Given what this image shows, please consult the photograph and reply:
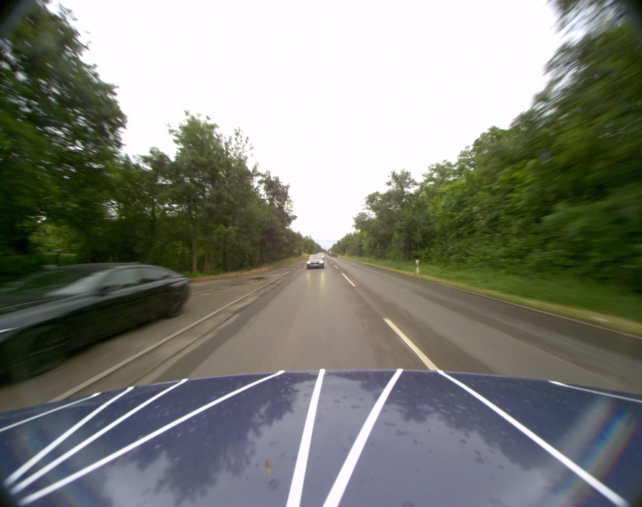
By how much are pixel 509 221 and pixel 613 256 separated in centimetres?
762

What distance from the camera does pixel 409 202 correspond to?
27.1 m

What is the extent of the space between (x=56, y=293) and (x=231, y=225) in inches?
479

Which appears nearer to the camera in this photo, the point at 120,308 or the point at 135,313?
the point at 120,308

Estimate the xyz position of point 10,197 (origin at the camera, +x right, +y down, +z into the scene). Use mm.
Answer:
(-13161, -2378, 9890)

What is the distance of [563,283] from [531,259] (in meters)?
2.27

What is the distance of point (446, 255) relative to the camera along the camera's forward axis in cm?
1781

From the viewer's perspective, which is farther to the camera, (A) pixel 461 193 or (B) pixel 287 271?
(B) pixel 287 271

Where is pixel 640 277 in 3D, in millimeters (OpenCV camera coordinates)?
(9164, 688, 6476)

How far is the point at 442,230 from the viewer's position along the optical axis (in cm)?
1840

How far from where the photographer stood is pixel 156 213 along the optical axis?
18736 mm

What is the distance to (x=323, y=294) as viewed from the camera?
9.31 metres

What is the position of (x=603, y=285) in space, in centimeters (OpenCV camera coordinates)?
(966, 108, 773)

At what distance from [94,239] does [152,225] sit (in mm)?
7318

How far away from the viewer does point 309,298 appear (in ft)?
28.3

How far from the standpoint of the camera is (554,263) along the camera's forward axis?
361 inches

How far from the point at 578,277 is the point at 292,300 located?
10.5 metres

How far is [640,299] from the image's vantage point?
6.61 m

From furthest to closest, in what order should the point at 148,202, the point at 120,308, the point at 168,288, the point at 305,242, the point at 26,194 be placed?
the point at 305,242 > the point at 148,202 > the point at 26,194 > the point at 168,288 > the point at 120,308

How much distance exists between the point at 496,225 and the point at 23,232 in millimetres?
30621

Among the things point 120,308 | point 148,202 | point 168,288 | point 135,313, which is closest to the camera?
point 120,308

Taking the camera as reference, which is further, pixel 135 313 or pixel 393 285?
pixel 393 285

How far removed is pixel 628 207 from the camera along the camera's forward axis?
633cm
